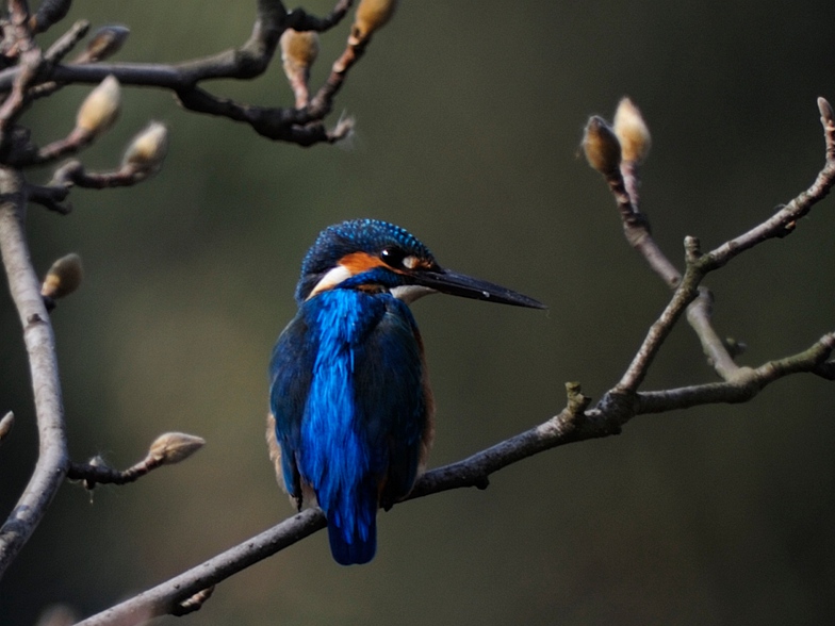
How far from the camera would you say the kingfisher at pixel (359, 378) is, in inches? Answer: It's 25.8in away.
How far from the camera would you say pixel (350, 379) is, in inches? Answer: It's 25.8in away.
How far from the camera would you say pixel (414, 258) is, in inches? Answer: It's 28.0in away.
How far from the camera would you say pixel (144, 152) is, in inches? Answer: It's 21.4in away.
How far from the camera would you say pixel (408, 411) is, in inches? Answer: It's 26.0in away.
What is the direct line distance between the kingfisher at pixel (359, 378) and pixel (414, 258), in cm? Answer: About 7.2cm.
